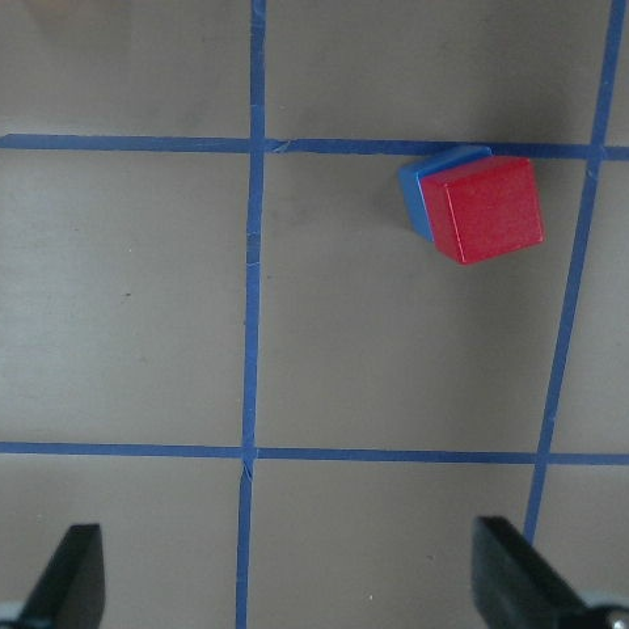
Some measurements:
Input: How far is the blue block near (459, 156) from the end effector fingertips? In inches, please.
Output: About 11.9 inches straight-line.
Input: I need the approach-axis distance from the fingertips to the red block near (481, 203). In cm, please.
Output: Approx. 19.5 centimeters.
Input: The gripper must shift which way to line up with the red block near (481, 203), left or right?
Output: The red block near (481, 203)? right.
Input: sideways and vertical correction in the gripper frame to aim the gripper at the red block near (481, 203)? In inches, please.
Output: Move the gripper 4.9 inches right and 3.9 inches up.
